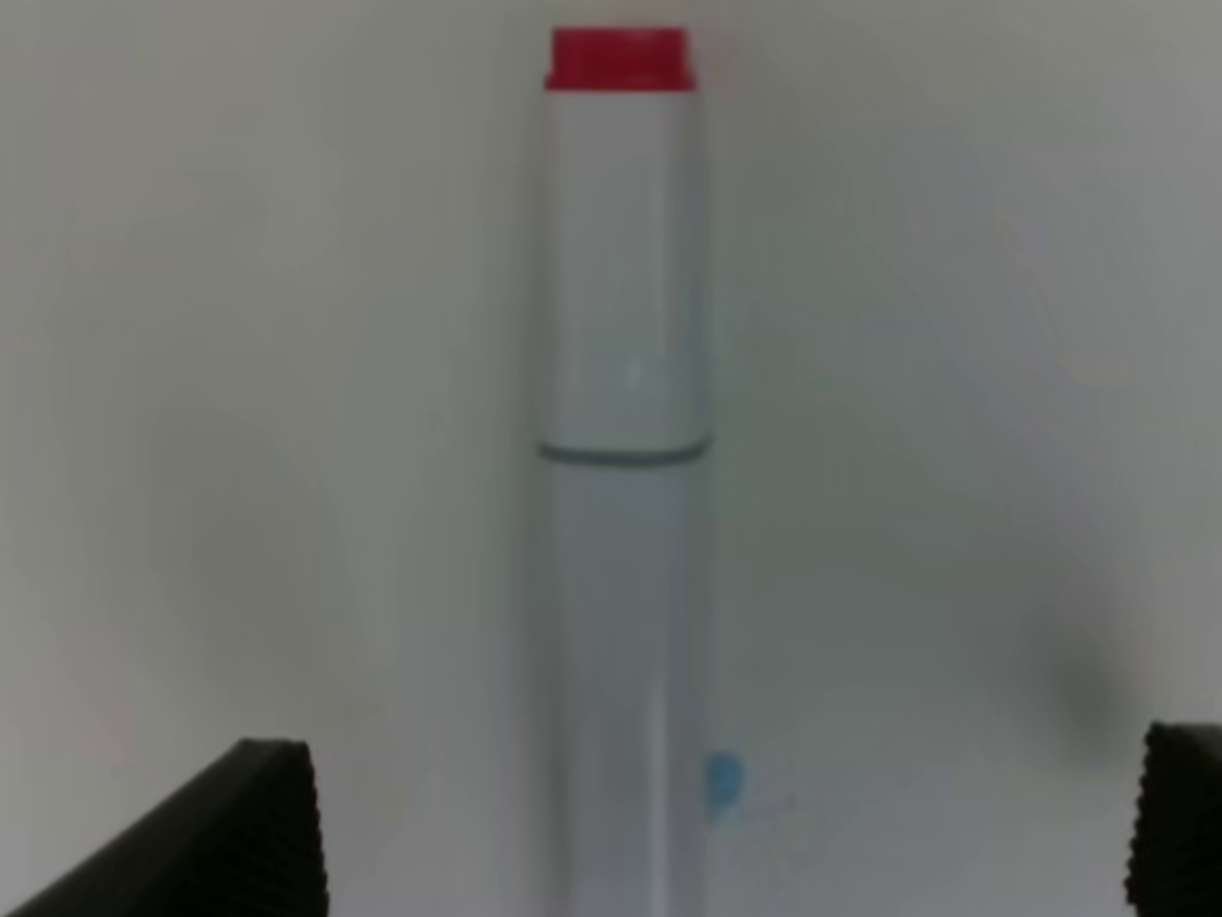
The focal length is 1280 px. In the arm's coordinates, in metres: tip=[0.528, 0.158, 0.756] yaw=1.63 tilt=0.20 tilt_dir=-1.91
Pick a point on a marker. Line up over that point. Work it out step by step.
Marker: pixel (624, 478)
Going straight down, the gripper lands at: (745, 706)
Gap right in the picture ≈ -0.010 m
Gap up in the picture ≈ 0.027 m
Picture right, in the arm's axes = (cos(yaw), sin(yaw)) = (cos(1.63), sin(1.63)) = (-0.059, 0.998)
Picture up, in the arm's axes = (-sin(yaw), cos(yaw)) = (-0.998, -0.059)
Move = gap right * picture right + gap up * picture up = -0.010 * (-0.059, 0.998) + 0.027 * (-0.998, -0.059) = (-0.026, -0.012) m
Target = tip + move = (0.528, 0.158) + (-0.026, -0.012) = (0.502, 0.146) m
Distance to move = sqrt((-0.026)^2 + (-0.012)^2) = 0.029 m
Lined up before moving (within 0.02 m)? 0.029 >= 0.02, so no
